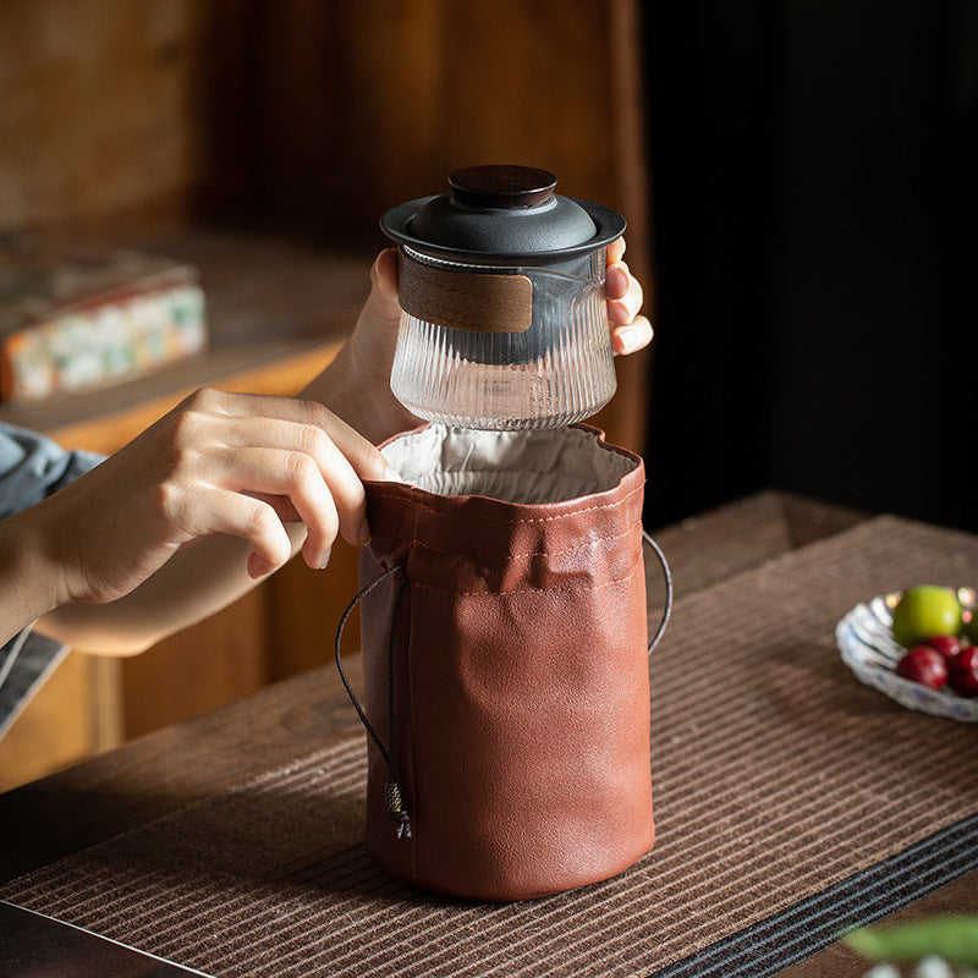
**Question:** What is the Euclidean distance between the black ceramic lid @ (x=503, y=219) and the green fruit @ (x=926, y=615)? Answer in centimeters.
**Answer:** 36.3 centimetres

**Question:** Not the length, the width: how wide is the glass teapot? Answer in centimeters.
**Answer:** 10.9 centimetres

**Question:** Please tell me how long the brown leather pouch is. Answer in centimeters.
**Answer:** 19.2 centimetres

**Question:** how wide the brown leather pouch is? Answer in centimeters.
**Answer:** 12.7 centimetres

